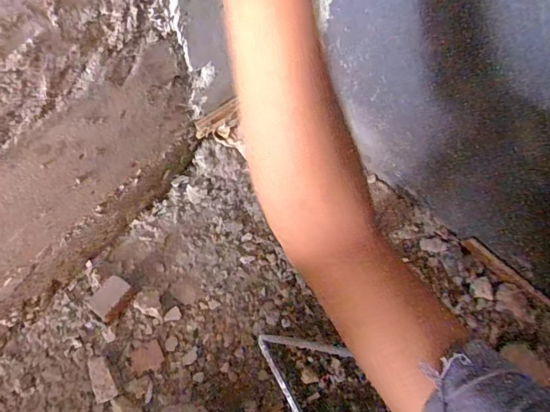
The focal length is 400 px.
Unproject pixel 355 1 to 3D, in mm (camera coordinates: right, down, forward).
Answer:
(98, -255, 504)

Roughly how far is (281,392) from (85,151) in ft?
1.52

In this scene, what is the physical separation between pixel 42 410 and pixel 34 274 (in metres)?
0.22

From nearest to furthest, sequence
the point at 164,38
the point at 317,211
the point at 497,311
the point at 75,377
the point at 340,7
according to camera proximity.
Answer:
the point at 317,211 < the point at 164,38 < the point at 340,7 < the point at 75,377 < the point at 497,311

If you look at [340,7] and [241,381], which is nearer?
[340,7]

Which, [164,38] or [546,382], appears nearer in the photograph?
[164,38]

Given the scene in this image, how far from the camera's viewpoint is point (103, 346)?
621mm

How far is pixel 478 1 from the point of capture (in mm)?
411

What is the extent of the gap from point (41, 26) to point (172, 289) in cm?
46.5

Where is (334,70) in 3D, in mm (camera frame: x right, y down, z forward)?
(89, -206, 612)

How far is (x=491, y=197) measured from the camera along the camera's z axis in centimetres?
60.3

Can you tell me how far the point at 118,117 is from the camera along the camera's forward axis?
43.8 cm

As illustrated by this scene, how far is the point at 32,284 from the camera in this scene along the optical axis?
1.780 feet

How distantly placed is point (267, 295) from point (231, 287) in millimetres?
64

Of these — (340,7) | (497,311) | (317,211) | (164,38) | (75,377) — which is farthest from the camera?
(497,311)

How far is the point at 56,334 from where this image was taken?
61.4 cm

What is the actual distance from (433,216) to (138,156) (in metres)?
0.49

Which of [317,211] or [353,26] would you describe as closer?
[317,211]

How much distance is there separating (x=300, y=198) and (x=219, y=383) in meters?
0.46

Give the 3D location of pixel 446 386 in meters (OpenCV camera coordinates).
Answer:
(0.102, 0.108, 0.251)

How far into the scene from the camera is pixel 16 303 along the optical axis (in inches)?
21.35

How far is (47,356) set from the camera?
0.60m

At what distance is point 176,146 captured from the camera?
0.59 metres
